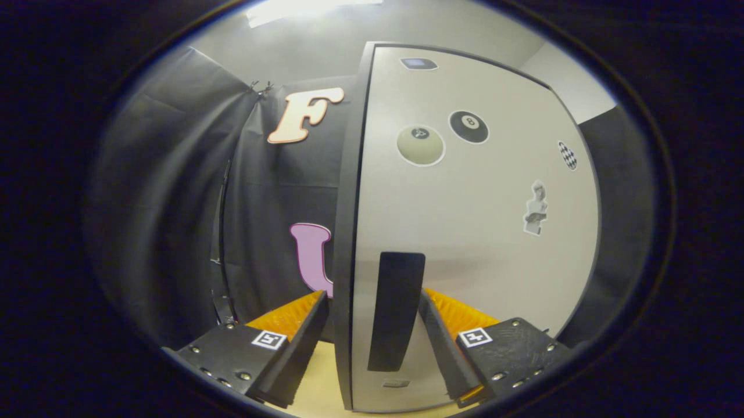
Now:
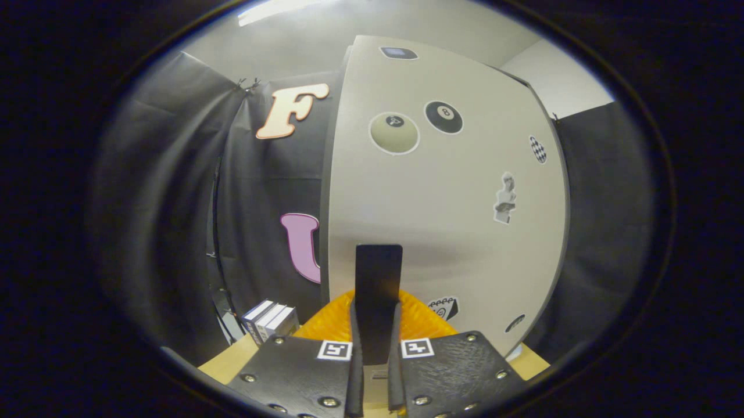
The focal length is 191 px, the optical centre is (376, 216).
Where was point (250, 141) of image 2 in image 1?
[261, 145]
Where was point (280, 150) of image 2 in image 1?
[292, 156]
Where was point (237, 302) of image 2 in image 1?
[240, 310]
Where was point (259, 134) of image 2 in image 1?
[271, 139]
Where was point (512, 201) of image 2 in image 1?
[543, 211]
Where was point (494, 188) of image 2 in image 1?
[524, 197]
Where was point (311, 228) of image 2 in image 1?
[323, 239]
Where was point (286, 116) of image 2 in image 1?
[299, 121]
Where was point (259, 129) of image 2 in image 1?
[271, 133]
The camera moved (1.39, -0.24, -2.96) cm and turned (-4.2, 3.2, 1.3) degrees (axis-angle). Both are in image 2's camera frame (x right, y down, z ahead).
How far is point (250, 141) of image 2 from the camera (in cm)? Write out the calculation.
Same point in image 1: (261, 145)
Lens distortion: too large to triangulate
Depth by eye ~ 54.9 cm
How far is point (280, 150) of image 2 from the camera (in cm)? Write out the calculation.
Same point in image 1: (292, 156)
Lens distortion: too large to triangulate
Depth by eye ~ 55.8 cm
